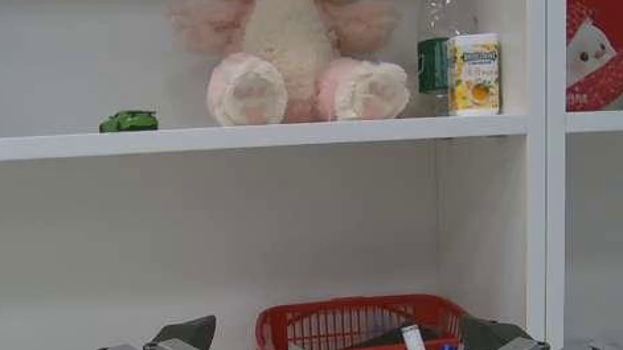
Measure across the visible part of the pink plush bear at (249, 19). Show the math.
True size ≈ 22.3 cm
Endpoints: (179, 30), (377, 0)
Apparent size = √((377 - 179)² + (30 - 0)²) = 200 px
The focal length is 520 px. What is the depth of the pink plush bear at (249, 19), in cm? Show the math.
Distance = focal length × true size / apparent size = 520 × 22.3 / 200 = 58.0 cm
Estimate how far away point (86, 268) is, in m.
0.679
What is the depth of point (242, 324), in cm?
71.1
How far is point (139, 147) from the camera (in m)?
0.437
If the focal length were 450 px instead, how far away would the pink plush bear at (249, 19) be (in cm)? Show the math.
Distance = focal length × true size / apparent size = 450 × 22.3 / 200 = 50.2 cm
